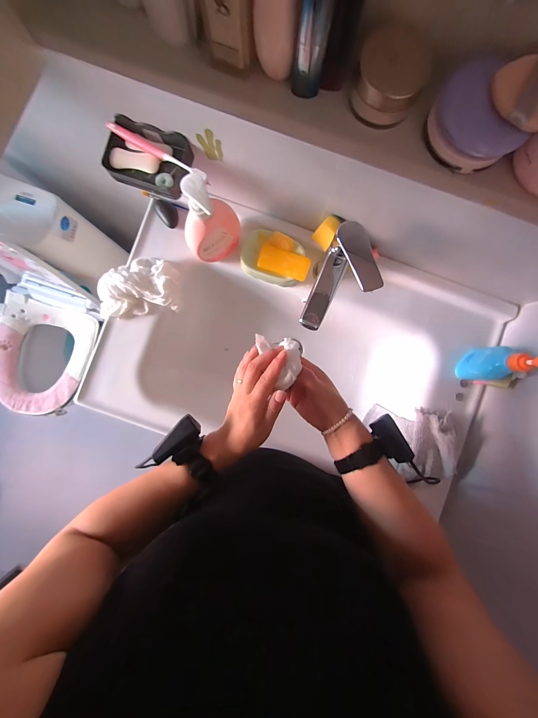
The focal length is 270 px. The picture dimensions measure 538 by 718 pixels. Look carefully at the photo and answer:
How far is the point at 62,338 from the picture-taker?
3.912ft

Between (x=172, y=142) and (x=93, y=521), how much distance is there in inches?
22.21

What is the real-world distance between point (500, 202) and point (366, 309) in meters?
0.43

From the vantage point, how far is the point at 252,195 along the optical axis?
1.785ft

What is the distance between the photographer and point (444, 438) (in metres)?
0.54

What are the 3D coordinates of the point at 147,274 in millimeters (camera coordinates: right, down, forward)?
(-248, -173, 555)

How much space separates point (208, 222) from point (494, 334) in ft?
2.09

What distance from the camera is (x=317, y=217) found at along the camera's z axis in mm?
528

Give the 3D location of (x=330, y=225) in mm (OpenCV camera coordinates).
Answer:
(110, -241, 490)

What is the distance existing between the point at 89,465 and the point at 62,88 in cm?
174.5

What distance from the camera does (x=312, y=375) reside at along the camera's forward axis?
1.240 feet

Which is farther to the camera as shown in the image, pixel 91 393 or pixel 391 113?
pixel 91 393

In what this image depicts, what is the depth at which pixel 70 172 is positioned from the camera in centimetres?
80.3

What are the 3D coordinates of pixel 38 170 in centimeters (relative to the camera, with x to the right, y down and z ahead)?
(-63.3, -51.7, 74.6)

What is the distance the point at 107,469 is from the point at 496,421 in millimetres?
1920

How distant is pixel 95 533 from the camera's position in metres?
0.32

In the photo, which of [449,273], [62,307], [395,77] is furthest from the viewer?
[62,307]

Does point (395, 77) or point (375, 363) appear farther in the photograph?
point (375, 363)

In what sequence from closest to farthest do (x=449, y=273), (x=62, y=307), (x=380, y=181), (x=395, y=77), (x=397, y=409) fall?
1. (x=395, y=77)
2. (x=380, y=181)
3. (x=449, y=273)
4. (x=397, y=409)
5. (x=62, y=307)

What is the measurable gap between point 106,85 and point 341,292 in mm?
845

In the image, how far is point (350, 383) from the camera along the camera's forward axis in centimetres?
71.1

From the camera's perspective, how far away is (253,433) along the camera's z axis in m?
0.36

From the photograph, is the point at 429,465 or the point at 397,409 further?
the point at 397,409
